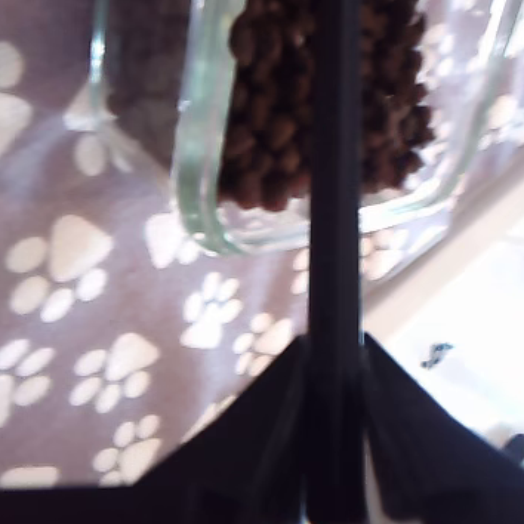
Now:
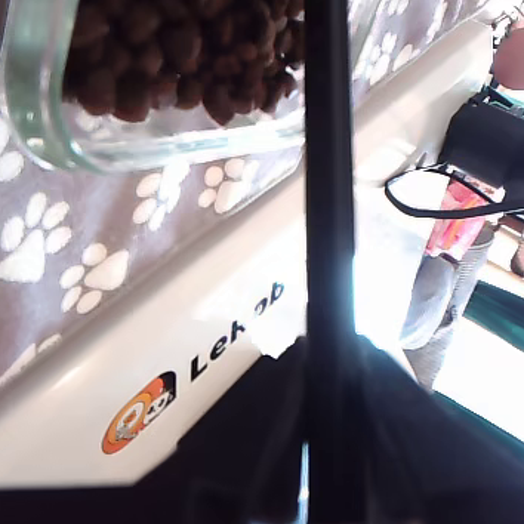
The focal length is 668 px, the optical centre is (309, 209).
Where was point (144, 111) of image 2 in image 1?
[285, 202]
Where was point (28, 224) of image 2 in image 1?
[206, 298]
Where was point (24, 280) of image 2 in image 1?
[203, 347]
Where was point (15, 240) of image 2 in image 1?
[195, 313]
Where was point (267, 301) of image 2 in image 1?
[426, 364]
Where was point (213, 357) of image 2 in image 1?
hidden
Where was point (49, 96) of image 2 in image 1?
[207, 199]
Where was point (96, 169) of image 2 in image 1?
[247, 253]
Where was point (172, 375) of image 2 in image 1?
hidden
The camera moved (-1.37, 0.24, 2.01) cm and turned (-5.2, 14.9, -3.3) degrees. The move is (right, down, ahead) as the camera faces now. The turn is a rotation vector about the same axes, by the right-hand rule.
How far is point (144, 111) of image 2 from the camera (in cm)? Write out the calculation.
In image 1: (285, 202)
Lens distortion: small
Corrected for the turn = (285, 202) rotated by (5.2, -14.9, 3.3) degrees = (107, 132)
Disparity in x = 107 - 144 = -37 px
Pixels from centre = 107 - 309 = -202 px
Depth = (focal length · move right - pixels from centre · move ahead) / disparity = (668 · (-1.37) - (-202) · 2.01) / (-37) = (-915.16 - (-406.02)) / (-37) = -509.14 / (-37) = 13.8 cm
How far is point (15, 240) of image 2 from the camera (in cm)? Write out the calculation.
In image 1: (195, 313)
Lens distortion: small
Corrected for the turn = (195, 313) rotated by (5.2, -14.9, 3.3) degrees = (1, 245)
Disparity in x = 1 - 15 = -14 px
Pixels from centre = 1 - 309 = -308 px
Depth = (focal length · move right - pixels from centre · move ahead) / disparity = (668 · (-1.37) - (-308) · 2.01) / (-14) = (-915.16 - (-619.08)) / (-14) = -296.08 / (-14) = 21.1 cm
